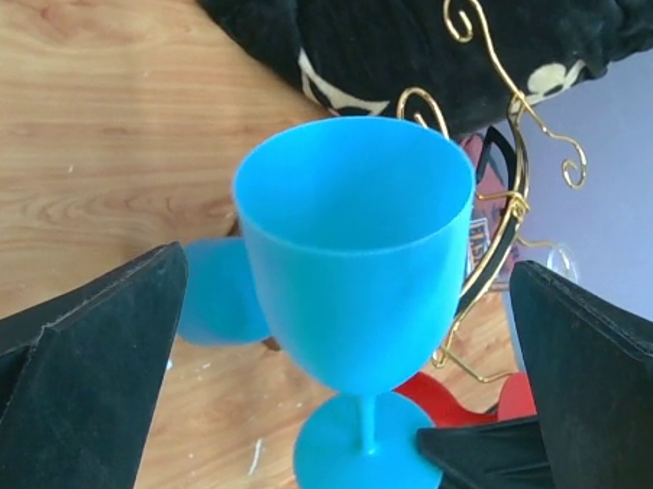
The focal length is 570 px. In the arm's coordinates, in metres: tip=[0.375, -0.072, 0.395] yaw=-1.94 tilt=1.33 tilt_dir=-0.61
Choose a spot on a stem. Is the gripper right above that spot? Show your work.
Stem: at (368, 421)
Going straight down, the gripper lands at: (291, 265)
Gap right in the picture: about 0.108 m
Gap up in the picture: about -0.045 m
Picture right, in the arm's axes = (cos(yaw), sin(yaw)) = (cos(-1.94), sin(-1.94)) = (-0.361, -0.933)
Picture up, in the arm's axes = (-sin(yaw), cos(yaw)) = (0.933, -0.361)
Move = gap right * picture right + gap up * picture up = 0.108 * (-0.361, -0.933) + (-0.045) * (0.933, -0.361) = (-0.081, -0.085) m
New position = tip + move = (0.375, -0.072) + (-0.081, -0.085) = (0.294, -0.157) m
Length of the move = sqrt((-0.081)^2 + (-0.085)^2) = 0.117 m
Lined up (within 0.02 m)? 0.117 >= 0.02, so no
